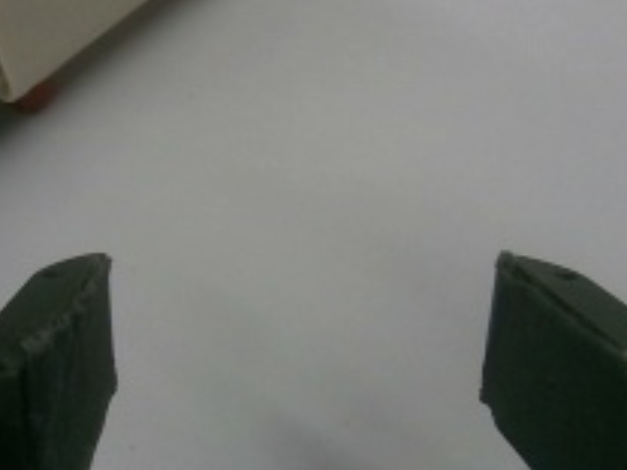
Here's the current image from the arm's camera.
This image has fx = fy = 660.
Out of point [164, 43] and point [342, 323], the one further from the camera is point [164, 43].
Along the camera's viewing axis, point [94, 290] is 8.7 cm out.
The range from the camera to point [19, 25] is 17.3 cm.
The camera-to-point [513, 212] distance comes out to 18.8 cm.
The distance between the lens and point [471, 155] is 20.1 cm.
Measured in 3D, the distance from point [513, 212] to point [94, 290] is 13.3 cm.
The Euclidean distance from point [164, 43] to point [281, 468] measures 15.5 cm.
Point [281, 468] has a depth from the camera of 14.1 cm.
